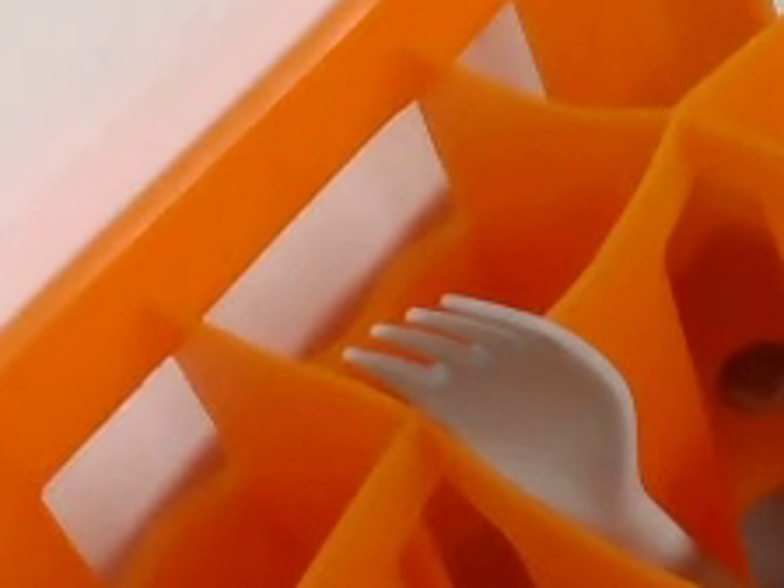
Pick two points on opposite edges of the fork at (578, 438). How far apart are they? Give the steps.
Actual size ≈ 2.1 cm
Edges: (536, 497), (623, 378)
Apparent size = √((623 - 536)² + (497 - 378)²) = 147 px
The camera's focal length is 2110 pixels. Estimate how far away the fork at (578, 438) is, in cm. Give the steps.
Depth = focal length × actual size / apparent size = 2110 × 2.1 / 147 = 30.1 cm
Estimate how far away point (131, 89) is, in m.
0.35
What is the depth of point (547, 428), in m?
0.30
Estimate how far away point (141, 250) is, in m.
0.34
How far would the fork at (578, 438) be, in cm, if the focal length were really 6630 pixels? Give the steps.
Depth = focal length × actual size / apparent size = 6630 × 2.1 / 147 = 94.7 cm
